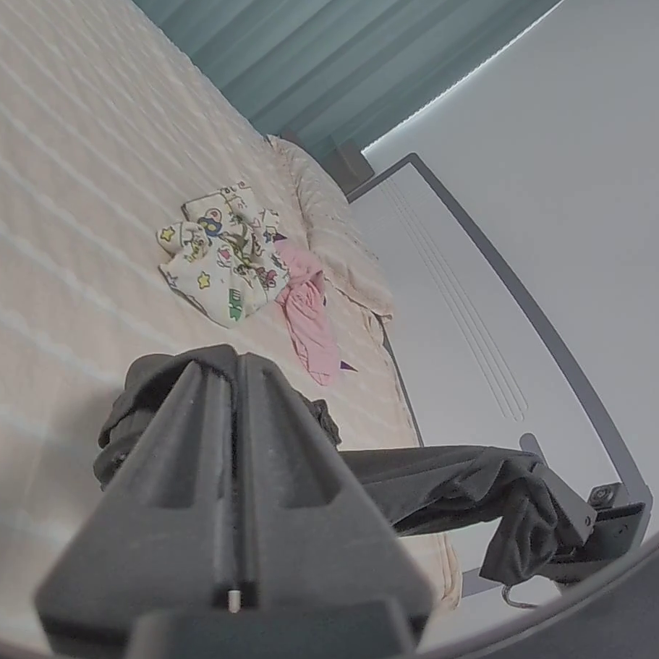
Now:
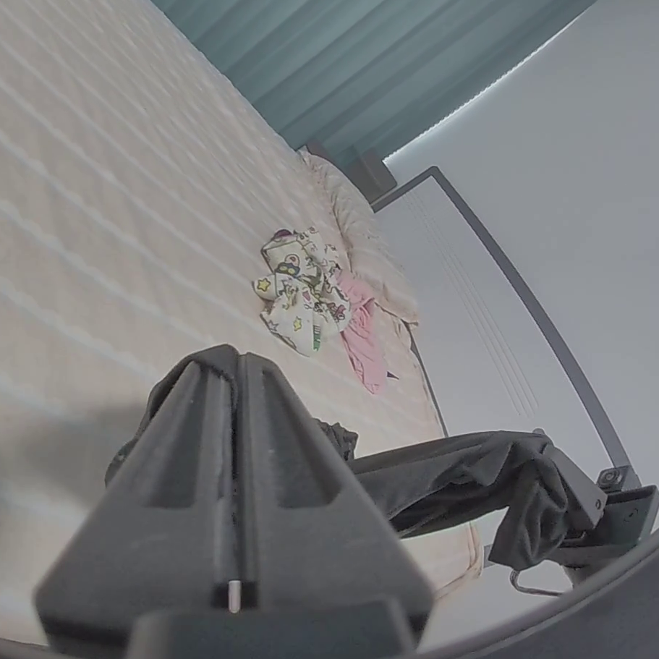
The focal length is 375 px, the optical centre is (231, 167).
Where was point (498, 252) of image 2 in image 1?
[480, 238]
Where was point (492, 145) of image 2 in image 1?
[474, 129]
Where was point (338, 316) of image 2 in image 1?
[267, 283]
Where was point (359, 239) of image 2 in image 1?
[321, 220]
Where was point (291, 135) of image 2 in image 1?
[263, 123]
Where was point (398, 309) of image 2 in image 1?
[368, 300]
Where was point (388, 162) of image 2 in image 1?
[366, 152]
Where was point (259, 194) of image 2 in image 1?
[197, 158]
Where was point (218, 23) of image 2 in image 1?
[183, 6]
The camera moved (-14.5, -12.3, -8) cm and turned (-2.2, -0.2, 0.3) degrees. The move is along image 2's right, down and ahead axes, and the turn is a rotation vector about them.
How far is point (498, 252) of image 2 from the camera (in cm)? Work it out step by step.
Same point in image 1: (480, 238)
Lens distortion: too large to triangulate
Estimated depth ≈ 115.1 cm
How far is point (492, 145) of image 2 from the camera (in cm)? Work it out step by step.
Same point in image 1: (474, 129)
Lens distortion: too large to triangulate
Estimated depth ≈ 149.6 cm
